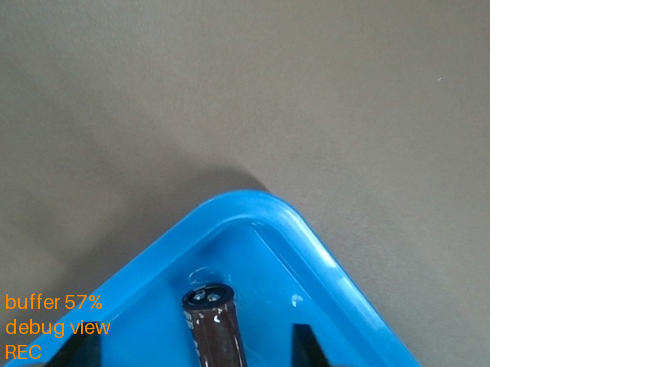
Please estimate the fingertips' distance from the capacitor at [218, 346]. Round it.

Looks like 3 centimetres.

